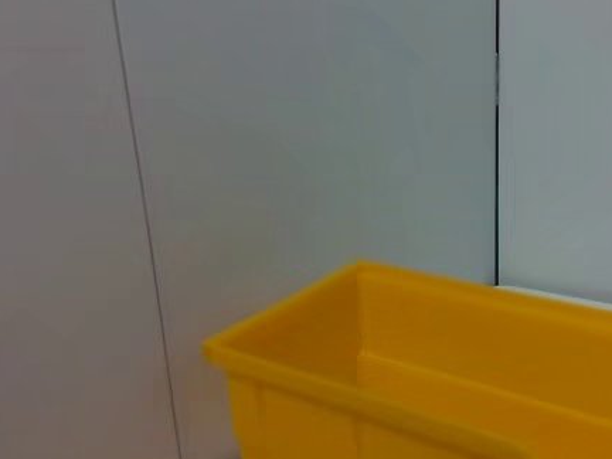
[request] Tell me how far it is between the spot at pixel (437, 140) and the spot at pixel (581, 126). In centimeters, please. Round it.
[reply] It comes to 13 cm.
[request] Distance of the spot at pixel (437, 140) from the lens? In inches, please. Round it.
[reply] It's 27 in away.
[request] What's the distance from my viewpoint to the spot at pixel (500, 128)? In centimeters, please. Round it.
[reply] That's 76 cm.
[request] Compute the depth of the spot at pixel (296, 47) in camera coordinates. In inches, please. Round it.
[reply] Close to 21 in.
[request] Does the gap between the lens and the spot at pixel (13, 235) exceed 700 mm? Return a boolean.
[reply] false
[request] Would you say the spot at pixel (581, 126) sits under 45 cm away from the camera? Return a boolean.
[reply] false
